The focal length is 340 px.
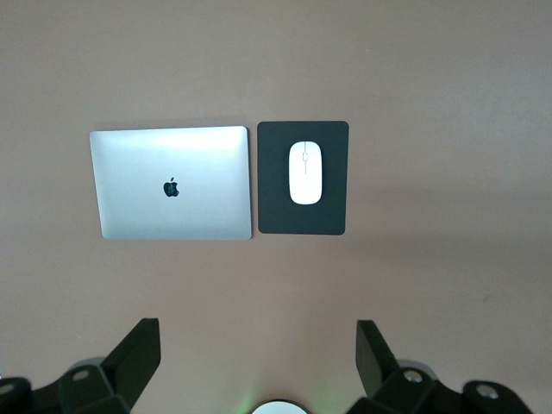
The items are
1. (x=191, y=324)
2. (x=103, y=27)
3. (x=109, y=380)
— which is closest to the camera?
(x=109, y=380)

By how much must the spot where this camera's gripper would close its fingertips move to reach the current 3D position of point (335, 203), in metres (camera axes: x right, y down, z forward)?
(0.116, -0.076, 0.455)

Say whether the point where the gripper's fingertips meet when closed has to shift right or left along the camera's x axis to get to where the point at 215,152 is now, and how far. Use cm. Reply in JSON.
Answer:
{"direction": "left", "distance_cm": 10.6}

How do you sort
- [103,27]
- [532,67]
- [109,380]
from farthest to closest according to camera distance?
[103,27]
[532,67]
[109,380]

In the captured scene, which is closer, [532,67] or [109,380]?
[109,380]

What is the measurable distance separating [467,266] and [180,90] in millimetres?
622

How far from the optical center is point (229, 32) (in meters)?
0.58

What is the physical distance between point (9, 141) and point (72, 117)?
144 millimetres

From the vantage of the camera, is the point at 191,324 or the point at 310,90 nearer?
the point at 310,90

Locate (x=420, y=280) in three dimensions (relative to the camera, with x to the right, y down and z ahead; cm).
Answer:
(27.0, 13.4, 63.5)

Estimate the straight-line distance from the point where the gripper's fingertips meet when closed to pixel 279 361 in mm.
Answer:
589

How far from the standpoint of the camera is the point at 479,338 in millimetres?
647

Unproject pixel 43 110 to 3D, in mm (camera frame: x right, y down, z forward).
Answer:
(-450, -191, 634)

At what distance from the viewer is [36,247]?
692mm

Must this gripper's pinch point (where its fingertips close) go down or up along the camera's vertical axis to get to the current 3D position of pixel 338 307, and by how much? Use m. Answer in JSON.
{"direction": "down", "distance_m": 0.129}

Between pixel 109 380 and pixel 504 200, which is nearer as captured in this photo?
pixel 109 380

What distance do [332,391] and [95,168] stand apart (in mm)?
660

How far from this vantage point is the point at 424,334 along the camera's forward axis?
656 mm

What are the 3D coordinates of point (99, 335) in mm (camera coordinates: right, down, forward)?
(-390, 273, 722)

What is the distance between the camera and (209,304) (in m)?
0.68

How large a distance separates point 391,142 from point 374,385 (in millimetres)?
530

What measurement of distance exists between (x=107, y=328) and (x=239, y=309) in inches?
11.69

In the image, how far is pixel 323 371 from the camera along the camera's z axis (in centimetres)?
69.2

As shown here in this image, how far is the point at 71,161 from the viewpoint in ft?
2.13

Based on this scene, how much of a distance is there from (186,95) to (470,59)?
492 mm

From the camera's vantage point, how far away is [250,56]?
58.2 cm

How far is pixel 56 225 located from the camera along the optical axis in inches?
26.70
